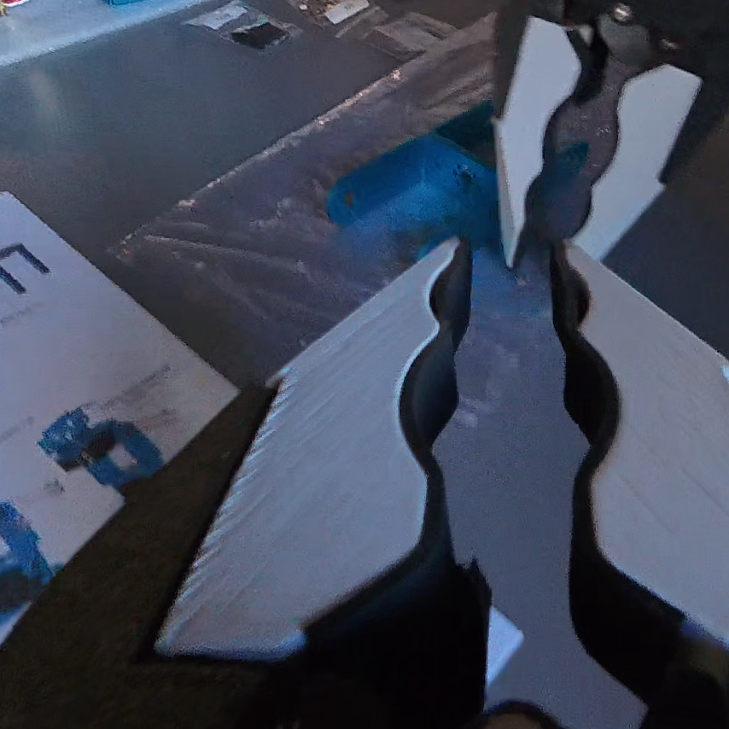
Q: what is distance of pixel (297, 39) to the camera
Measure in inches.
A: Approximately 16.9 inches.
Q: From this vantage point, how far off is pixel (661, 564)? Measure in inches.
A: It's about 2.6 inches away.
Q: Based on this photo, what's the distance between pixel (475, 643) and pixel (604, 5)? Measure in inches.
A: My estimate is 8.4 inches.
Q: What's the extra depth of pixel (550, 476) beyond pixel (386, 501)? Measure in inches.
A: 6.1 inches behind.
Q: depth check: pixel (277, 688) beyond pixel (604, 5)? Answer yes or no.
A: no
